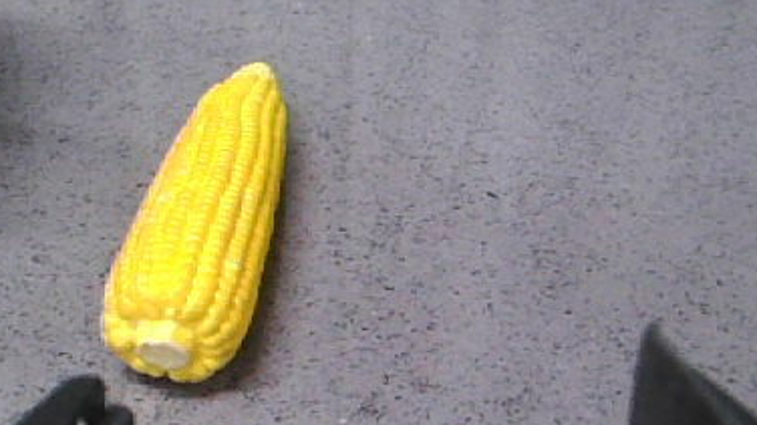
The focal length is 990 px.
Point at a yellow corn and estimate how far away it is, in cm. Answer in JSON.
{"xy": [182, 293], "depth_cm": 32.2}
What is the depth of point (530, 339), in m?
0.37
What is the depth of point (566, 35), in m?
0.56
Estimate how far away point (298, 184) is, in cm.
44.1
